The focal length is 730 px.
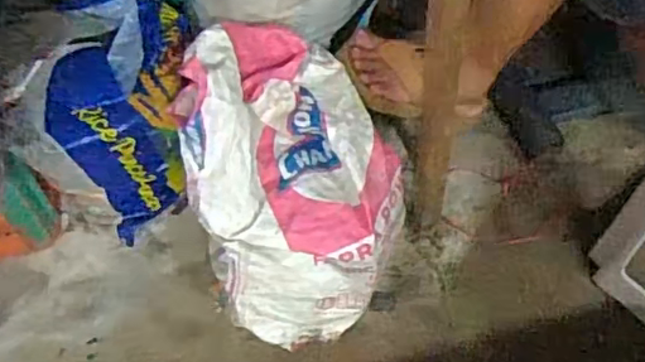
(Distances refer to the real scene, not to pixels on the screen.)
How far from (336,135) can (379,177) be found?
0.08 meters

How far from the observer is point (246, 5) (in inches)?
41.58

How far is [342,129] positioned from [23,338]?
621 millimetres

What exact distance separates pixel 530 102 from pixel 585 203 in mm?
224

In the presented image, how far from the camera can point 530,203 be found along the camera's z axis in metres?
1.21

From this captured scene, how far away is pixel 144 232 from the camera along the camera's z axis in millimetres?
1248

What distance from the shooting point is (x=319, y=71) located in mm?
1071

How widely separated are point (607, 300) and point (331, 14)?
611 millimetres

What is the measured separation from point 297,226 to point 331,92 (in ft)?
0.68

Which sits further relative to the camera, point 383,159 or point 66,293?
point 66,293

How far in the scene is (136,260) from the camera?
4.046 feet

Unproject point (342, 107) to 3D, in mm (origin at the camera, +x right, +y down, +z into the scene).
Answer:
(29, -103, 1029)

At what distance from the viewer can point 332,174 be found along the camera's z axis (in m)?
1.03

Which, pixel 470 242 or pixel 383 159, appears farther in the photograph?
pixel 470 242

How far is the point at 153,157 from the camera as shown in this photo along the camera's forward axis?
3.773 ft

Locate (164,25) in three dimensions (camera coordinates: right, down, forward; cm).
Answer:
(-24.1, -23.7, 112.1)

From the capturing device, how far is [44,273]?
3.999ft

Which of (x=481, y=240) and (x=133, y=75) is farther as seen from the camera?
(x=481, y=240)

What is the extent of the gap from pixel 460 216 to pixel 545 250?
153 millimetres

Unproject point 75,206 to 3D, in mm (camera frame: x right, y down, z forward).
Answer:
(-441, 45, 1292)

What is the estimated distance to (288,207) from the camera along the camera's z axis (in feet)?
3.29
